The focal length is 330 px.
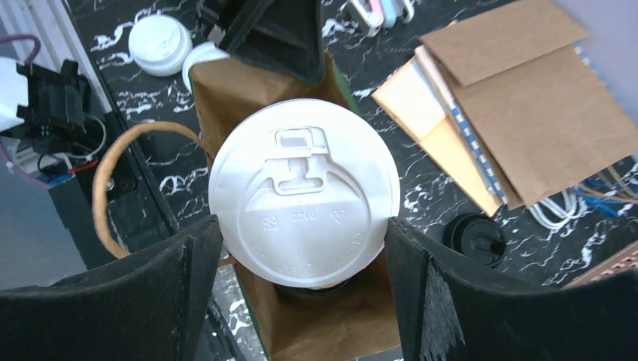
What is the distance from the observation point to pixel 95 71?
49.8cm

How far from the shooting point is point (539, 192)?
1.496ft

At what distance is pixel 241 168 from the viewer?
13.3 cm

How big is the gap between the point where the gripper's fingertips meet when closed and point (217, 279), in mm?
360

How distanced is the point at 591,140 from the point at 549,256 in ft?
0.624

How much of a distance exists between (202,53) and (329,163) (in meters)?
0.432

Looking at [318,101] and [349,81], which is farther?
[349,81]

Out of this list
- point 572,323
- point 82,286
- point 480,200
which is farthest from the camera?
point 480,200

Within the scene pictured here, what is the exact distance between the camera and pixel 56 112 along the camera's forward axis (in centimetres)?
35.8

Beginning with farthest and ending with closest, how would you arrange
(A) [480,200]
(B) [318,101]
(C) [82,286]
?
(A) [480,200] > (B) [318,101] > (C) [82,286]

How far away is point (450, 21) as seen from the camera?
0.560m

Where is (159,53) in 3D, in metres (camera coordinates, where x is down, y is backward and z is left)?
(-0.193, -0.481, 0.237)

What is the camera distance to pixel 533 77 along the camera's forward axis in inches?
20.65

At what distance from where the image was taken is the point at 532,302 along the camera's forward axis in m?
0.048

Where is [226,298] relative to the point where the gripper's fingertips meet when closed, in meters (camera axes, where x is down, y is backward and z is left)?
(0.144, -0.308, 0.124)

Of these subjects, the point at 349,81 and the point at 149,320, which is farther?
the point at 349,81

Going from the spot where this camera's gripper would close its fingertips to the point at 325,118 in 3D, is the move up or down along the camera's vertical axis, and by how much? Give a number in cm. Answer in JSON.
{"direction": "up", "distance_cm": 4.4}

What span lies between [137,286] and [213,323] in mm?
426

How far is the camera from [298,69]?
22.3 centimetres

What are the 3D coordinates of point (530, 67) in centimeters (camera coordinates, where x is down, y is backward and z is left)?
(-19.1, -52.9, -34.5)

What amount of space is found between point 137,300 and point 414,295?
0.254 ft

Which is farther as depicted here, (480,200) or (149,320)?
(480,200)

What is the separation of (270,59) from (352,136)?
109 millimetres

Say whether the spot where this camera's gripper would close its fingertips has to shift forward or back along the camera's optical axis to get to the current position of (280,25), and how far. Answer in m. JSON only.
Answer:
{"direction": "forward", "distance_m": 0.046}

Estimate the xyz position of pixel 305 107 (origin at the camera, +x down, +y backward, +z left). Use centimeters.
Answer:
(-3.1, -13.3, 0.6)

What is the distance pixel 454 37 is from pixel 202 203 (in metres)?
0.469

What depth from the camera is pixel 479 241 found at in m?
0.473
